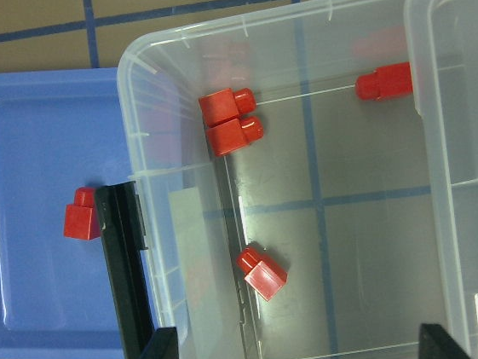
(1) Do you know how far the fingertips are from the red block at <80, 217> (mm)? Return JSON.
Solution: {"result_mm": 354}
